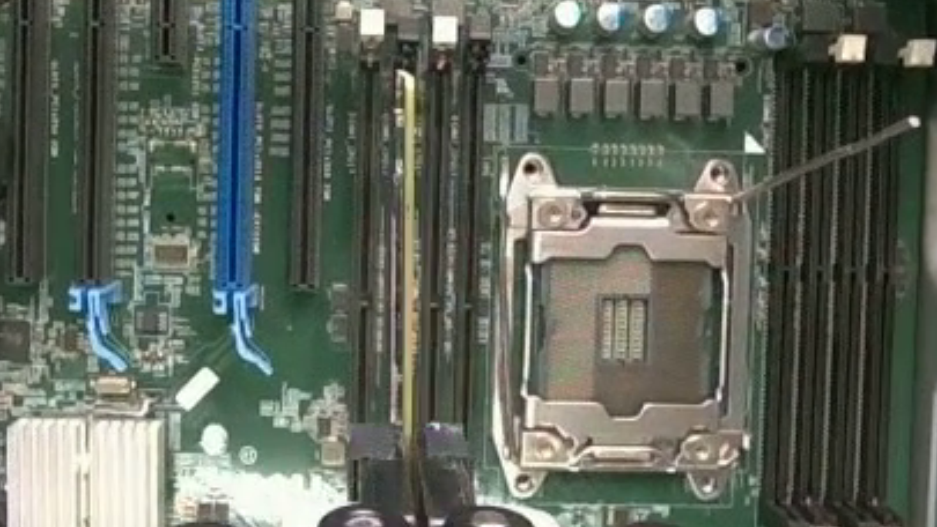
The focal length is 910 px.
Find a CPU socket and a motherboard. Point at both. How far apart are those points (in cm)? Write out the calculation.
CPU socket: pixel (625, 285), depth ~ 27.2 cm
Motherboard: pixel (218, 26), depth ~ 27.1 cm
Offset in the image plane ~ 14.4 cm
Depth offset = 27.2 - 27.1 = 0.1 cm
Total distance = sqrt(offset in the image plane**2 + depth offset**2) = sqrt(14.4**2 + 0.1**2) = 14.4 cm
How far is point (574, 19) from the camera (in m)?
0.264
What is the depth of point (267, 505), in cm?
27.4
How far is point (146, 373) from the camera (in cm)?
27.3
